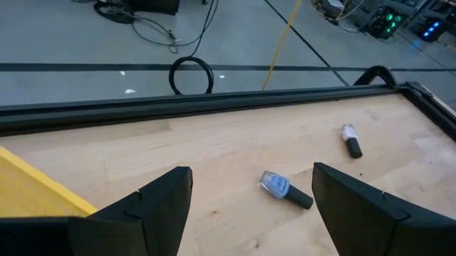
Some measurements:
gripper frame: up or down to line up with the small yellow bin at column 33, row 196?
down
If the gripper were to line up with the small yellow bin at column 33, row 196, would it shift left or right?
left
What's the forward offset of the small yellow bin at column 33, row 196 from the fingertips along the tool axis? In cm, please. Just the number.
3.8
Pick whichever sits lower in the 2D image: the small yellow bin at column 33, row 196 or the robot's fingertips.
the small yellow bin at column 33, row 196
